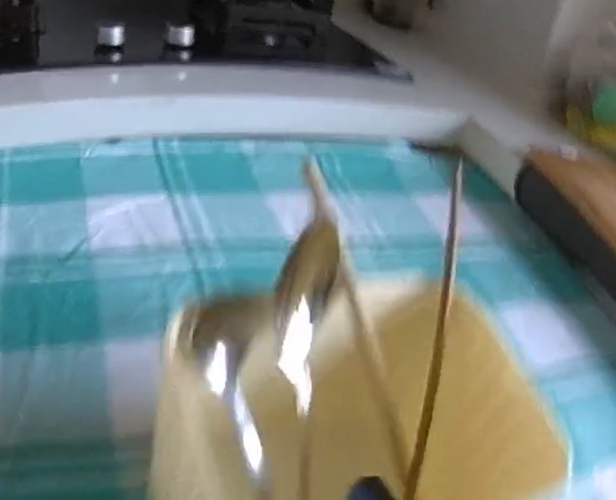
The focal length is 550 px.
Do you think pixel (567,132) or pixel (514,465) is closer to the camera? pixel (514,465)
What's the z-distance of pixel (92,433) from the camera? approximately 28.6 cm
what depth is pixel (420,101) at approximately 70.8 cm
